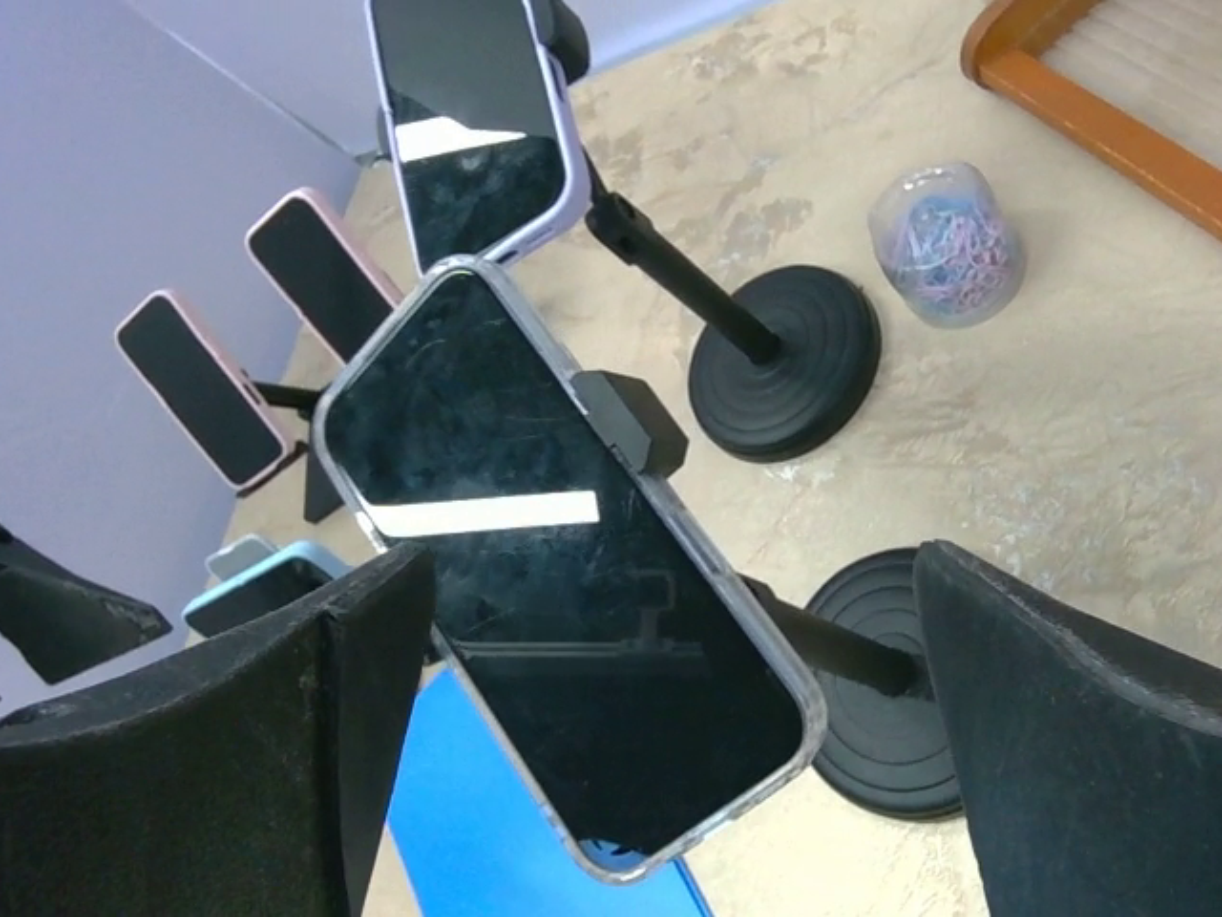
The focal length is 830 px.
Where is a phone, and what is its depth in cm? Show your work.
Location: (640, 682)
Edges: (380, 331), (730, 816)
Apparent size = √((730 − 380)² + (816 − 331)²) = 598 px
Physical size ≈ 15.1 cm
Depth = focal length × physical size ÷ apparent size = 830 × 15.1 ÷ 598 = 21.0 cm
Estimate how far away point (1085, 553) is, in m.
0.330
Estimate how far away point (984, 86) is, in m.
0.420
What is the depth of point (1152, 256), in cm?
35.4
